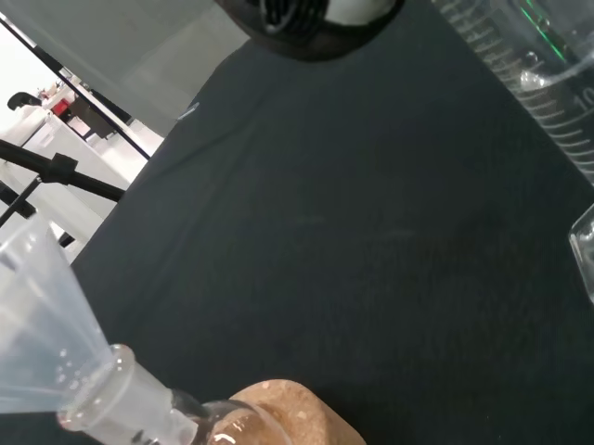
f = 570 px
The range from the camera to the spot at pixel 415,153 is 318mm.
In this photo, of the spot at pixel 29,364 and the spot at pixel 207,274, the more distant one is the spot at pixel 207,274.
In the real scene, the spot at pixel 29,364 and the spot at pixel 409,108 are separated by 277mm, point to point.
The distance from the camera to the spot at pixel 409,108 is 360mm.
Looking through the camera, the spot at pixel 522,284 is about 207mm away.
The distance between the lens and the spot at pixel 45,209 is 1921mm.
